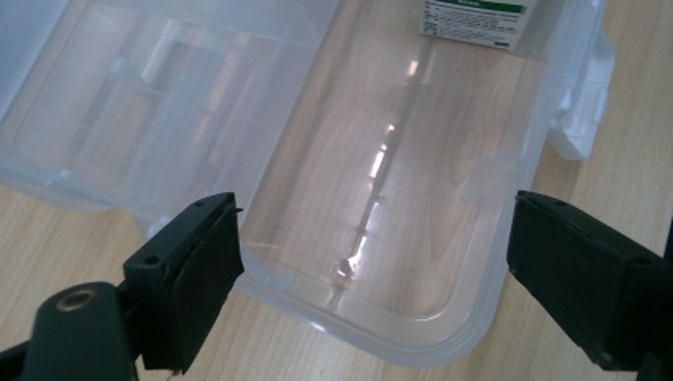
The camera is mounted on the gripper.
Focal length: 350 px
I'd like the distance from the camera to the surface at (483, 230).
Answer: 241 millimeters
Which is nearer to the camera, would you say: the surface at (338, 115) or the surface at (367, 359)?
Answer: the surface at (367, 359)
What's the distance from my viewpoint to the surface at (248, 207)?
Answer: 283 millimeters
